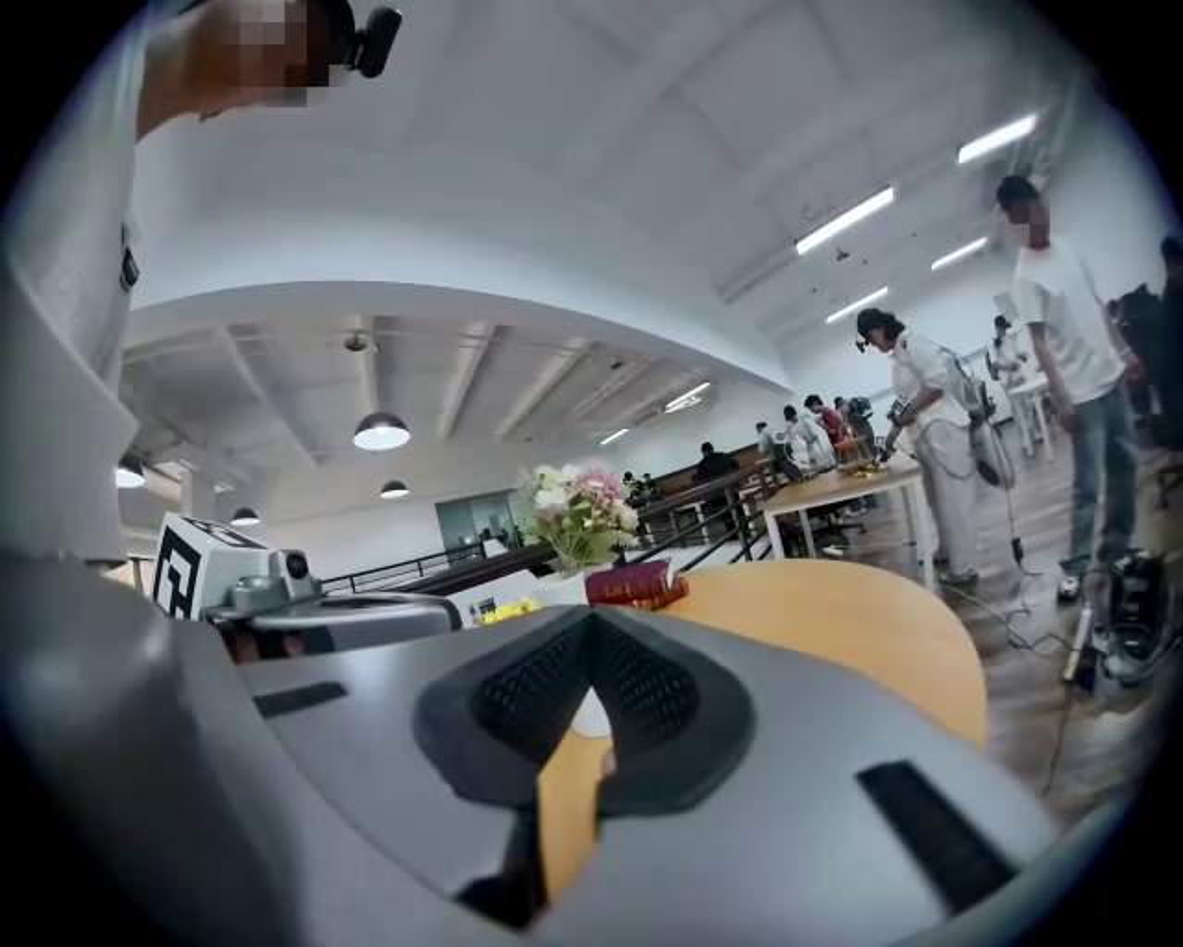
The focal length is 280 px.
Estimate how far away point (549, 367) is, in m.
4.448
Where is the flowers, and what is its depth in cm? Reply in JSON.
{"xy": [577, 504], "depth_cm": 34.9}
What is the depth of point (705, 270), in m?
3.029
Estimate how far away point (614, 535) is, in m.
0.357
